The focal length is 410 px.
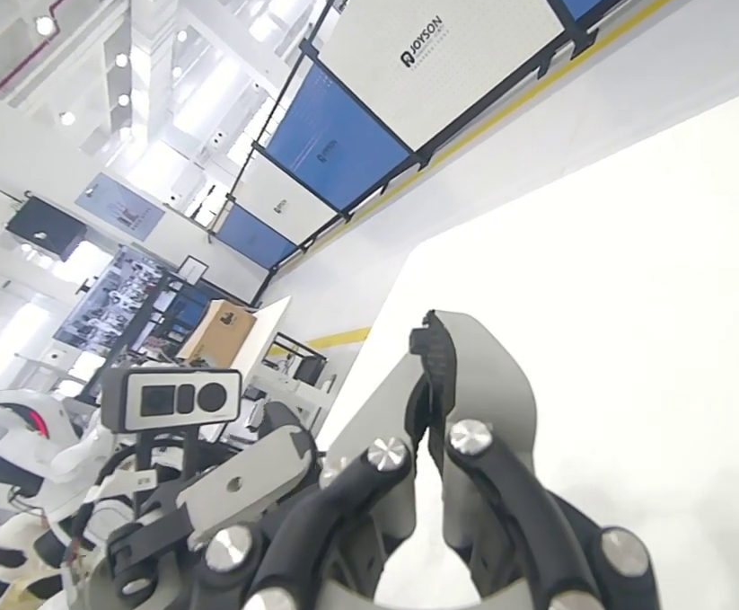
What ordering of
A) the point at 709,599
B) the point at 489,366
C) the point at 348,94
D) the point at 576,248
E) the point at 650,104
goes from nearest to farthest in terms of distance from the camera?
the point at 489,366 < the point at 709,599 < the point at 576,248 < the point at 650,104 < the point at 348,94

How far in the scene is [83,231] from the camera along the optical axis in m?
4.588

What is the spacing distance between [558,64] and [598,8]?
1.121ft

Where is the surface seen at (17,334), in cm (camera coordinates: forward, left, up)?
(481.8, 329.9, -34.3)

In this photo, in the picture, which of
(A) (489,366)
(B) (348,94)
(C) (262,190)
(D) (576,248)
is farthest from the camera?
(C) (262,190)

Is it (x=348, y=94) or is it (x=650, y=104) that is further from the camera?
(x=348, y=94)

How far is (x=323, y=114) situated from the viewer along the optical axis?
3.444 m

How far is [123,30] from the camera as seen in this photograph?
508.1 cm

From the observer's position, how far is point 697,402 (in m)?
0.201

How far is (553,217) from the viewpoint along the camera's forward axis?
1.395ft

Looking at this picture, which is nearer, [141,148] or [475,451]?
[475,451]

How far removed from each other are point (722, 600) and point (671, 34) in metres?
2.236

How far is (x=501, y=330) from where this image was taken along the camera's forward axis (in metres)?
0.403

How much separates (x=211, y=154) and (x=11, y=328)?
274.8 cm

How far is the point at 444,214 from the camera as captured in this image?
259.2 cm

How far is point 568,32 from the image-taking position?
2134 mm

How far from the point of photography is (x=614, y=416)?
9.60 inches

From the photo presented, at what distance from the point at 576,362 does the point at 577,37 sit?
2568 mm

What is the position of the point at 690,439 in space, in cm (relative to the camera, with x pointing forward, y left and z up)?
(19.4, -19.0, -8.0)

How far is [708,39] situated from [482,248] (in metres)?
1.716

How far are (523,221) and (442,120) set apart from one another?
108.24 inches

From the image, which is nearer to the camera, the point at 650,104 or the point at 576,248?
the point at 576,248

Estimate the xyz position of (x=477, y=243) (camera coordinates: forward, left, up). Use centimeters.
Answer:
(54.4, -15.3, 8.3)
